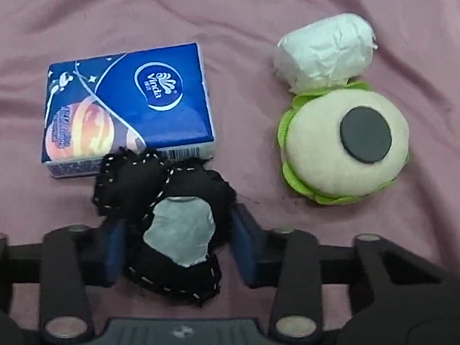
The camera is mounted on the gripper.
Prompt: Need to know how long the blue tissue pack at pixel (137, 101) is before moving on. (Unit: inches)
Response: 2.7in.

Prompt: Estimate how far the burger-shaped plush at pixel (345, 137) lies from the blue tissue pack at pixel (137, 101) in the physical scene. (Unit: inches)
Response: 3.3in.

